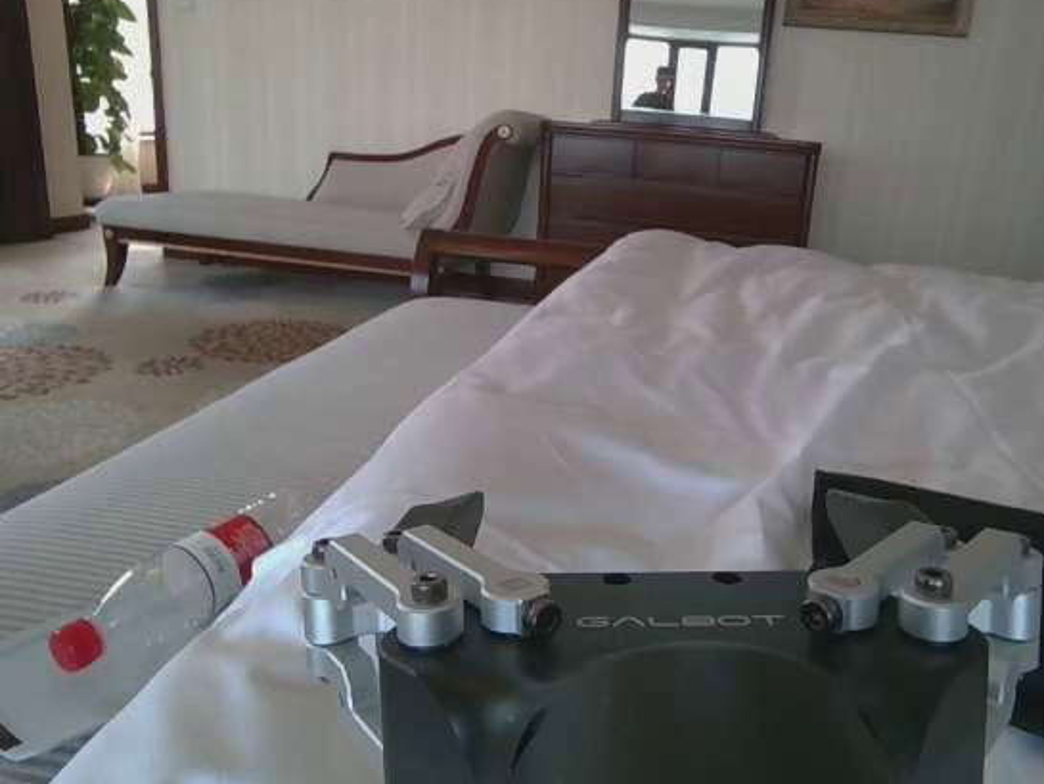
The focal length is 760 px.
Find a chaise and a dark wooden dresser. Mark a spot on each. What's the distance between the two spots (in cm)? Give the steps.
Chaise: at (372, 204), depth ≈ 366.7 cm
Dark wooden dresser: at (615, 179), depth ≈ 318.3 cm
Offset in the image plane ≈ 118.3 cm
Depth offset = 366.7 - 318.3 = 48.4 cm
Distance = sqrt(offset in the image plane^2 + depth offset^2) = sqrt(118.3^2 + 48.4^2) = 127.8 cm
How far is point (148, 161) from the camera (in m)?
4.359
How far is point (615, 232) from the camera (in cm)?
324.0
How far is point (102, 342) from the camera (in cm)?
257.2
